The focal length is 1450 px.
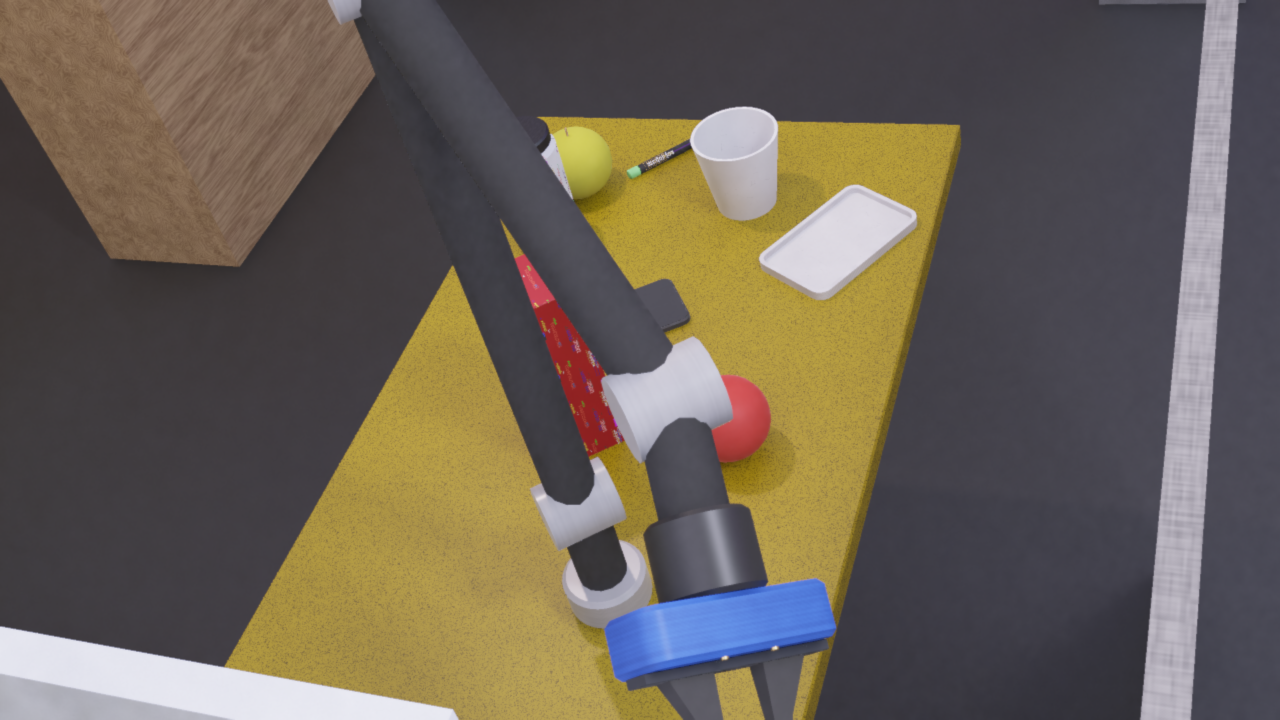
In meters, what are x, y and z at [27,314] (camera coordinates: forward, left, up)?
(2.968, 1.256, 0.093)

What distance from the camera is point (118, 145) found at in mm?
2767

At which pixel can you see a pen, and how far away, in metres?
(659, 159), 1.611 metres

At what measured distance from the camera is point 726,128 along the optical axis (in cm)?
152.2

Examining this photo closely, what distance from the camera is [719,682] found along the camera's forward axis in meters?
1.13

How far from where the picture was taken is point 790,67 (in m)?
3.03

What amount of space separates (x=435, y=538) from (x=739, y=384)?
306mm

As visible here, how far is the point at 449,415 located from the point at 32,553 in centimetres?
139.6

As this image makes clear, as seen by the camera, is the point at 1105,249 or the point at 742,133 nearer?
the point at 742,133

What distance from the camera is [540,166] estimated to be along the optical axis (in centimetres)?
83.1

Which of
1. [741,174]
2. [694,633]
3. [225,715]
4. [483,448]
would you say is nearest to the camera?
[225,715]

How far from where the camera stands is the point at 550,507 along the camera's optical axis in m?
1.10

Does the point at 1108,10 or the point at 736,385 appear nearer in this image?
the point at 736,385

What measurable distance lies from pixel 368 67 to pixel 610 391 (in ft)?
8.73

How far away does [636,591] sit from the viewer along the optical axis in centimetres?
117.0

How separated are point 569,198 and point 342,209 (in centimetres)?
225.1

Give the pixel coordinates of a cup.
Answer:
[742, 176]

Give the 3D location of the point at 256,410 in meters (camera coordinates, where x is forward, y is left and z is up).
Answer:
(2.615, 0.693, -0.091)

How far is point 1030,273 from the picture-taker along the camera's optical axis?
245.6cm
